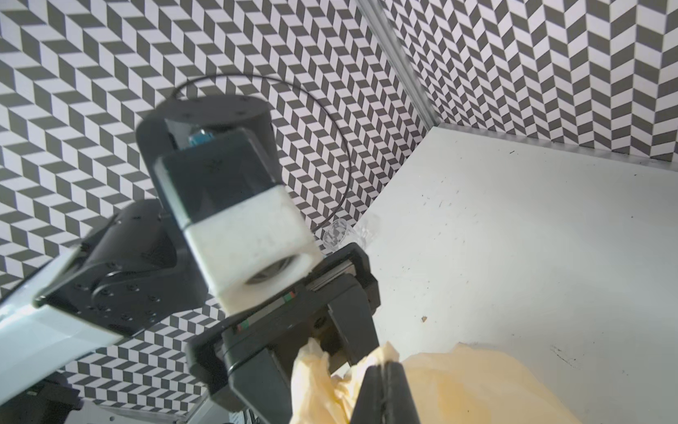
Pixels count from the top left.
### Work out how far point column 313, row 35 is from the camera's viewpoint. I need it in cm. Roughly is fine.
57 cm

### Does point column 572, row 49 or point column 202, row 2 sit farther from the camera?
Point column 202, row 2

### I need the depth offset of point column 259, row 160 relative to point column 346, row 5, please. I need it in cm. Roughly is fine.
-48 cm

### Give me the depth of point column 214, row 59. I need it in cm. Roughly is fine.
51 cm

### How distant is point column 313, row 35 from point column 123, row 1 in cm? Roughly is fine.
30 cm

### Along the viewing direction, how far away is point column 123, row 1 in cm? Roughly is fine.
44 cm

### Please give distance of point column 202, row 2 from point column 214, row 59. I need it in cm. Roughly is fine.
8 cm

